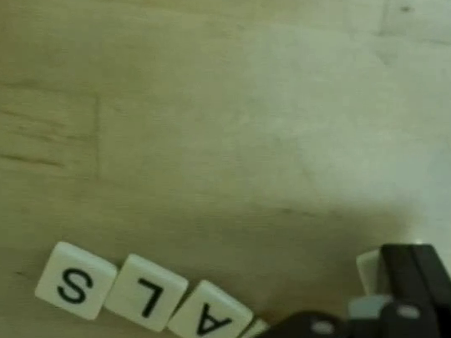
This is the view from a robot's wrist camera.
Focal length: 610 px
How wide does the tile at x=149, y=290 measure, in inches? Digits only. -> 0.7
